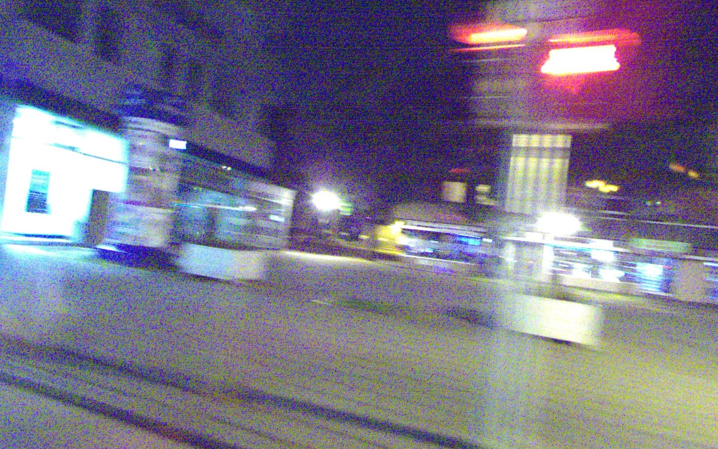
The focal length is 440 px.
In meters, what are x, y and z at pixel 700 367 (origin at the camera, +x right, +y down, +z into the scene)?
(5.45, 2.19, 6.73)

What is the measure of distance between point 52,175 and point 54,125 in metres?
1.40

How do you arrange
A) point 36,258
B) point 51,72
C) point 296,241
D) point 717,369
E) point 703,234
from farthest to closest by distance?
point 296,241
point 703,234
point 51,72
point 36,258
point 717,369

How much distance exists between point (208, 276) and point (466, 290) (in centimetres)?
935

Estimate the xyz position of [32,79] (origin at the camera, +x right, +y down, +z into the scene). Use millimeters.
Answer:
(-8134, -3474, 11470)

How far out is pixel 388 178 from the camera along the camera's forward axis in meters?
23.8

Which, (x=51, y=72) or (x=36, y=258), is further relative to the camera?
(x=51, y=72)

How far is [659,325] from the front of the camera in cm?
1174

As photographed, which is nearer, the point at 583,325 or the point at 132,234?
the point at 583,325

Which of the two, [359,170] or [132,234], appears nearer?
[132,234]

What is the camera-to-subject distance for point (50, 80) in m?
11.9

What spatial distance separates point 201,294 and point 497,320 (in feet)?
19.2

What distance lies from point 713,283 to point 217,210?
2891 centimetres

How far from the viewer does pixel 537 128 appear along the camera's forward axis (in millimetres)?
3068

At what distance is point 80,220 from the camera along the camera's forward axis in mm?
13675

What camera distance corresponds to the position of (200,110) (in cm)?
1705

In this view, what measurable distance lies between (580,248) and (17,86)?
28.8m

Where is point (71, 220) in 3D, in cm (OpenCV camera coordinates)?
(-848, -9, 1340)

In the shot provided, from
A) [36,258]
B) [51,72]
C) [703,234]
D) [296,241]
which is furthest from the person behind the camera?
[296,241]

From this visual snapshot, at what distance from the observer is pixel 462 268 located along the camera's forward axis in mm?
30834

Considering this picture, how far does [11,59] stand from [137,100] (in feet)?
9.82

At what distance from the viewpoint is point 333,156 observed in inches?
883

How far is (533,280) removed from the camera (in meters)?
3.02
